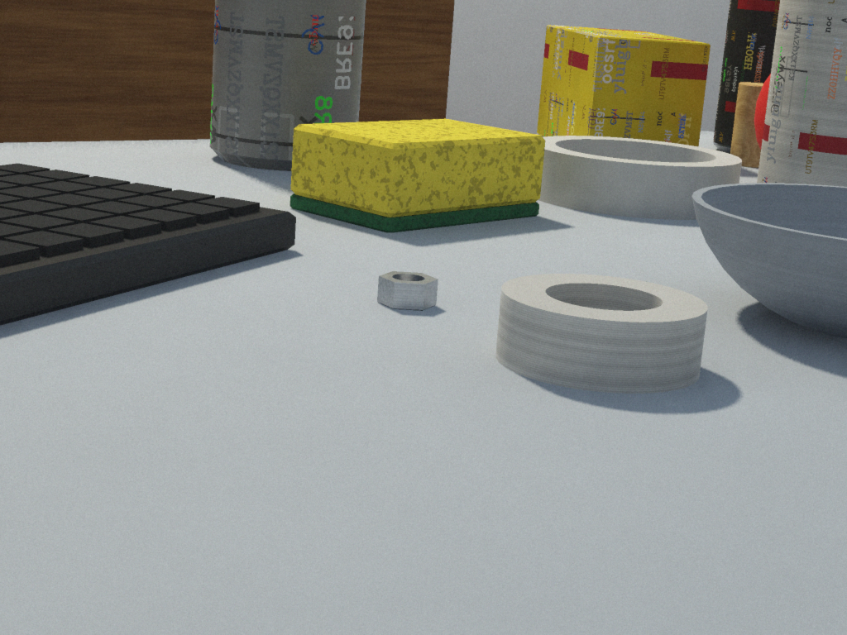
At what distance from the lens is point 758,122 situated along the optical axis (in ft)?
2.51

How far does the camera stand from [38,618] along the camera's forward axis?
0.750ft

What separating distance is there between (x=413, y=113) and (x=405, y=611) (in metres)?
1.06

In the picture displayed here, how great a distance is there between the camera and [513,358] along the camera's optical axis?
0.39 m

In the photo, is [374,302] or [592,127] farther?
[592,127]

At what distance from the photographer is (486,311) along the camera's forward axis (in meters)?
0.45

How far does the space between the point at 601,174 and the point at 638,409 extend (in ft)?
0.98

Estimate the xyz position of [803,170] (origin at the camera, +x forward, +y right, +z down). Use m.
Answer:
(0.636, 0.166, -0.064)

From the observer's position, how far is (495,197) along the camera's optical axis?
60.8 centimetres

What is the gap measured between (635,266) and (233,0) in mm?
263

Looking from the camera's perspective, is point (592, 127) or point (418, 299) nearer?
point (418, 299)

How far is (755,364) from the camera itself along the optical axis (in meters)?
0.41

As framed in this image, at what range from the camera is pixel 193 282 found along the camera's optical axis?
462 mm

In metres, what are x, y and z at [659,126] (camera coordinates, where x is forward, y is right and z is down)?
(0.835, 0.135, -0.110)

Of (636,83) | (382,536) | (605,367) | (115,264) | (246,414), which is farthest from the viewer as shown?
(636,83)

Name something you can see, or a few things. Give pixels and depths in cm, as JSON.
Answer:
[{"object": "sponge", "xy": [415, 173], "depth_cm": 57.0}]

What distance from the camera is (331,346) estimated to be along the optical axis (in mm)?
399

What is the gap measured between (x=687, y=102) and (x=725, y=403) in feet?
1.60
